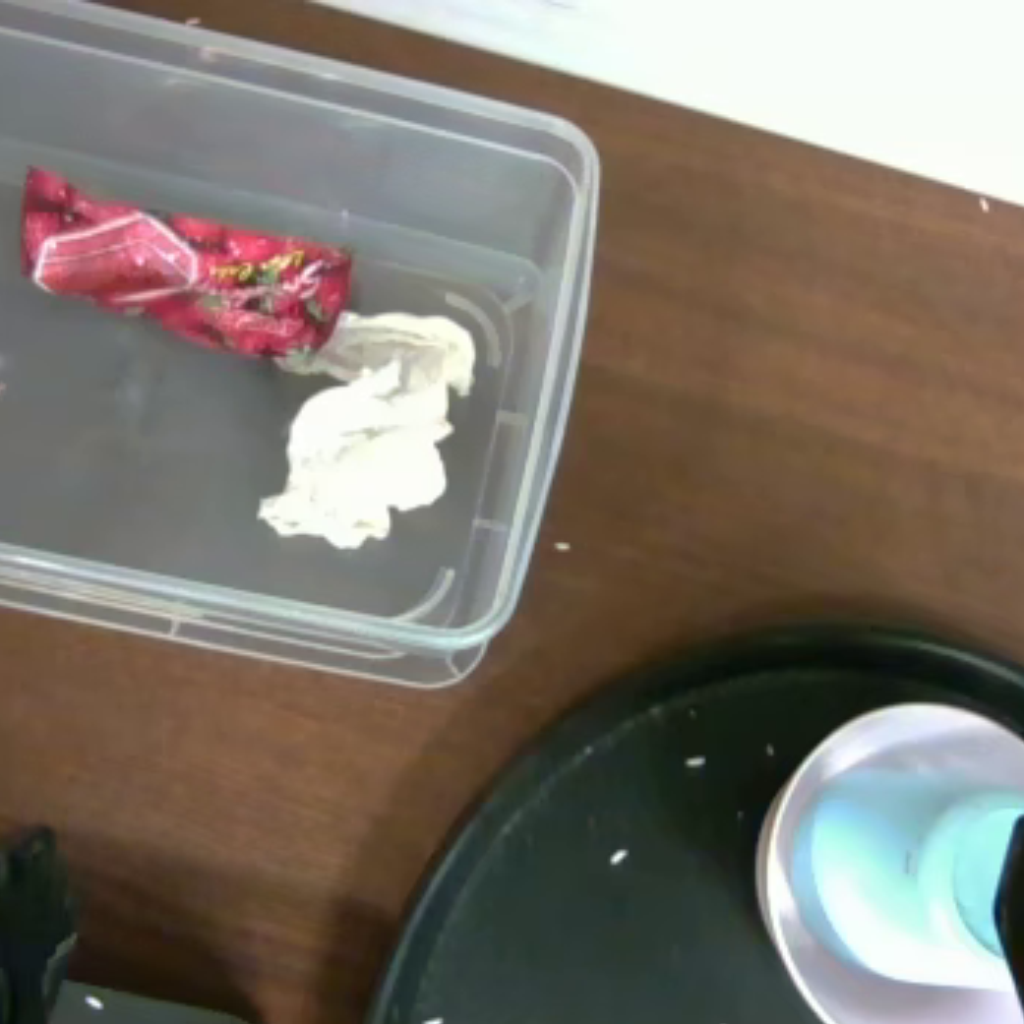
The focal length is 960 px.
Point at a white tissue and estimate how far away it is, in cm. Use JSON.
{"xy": [373, 423], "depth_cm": 36.3}
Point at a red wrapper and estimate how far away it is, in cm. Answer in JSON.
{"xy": [249, 290], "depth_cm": 38.1}
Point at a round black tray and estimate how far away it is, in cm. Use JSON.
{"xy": [582, 948], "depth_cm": 34.7}
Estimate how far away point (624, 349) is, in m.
0.43
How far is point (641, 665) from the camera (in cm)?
38.3
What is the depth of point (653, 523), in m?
0.40
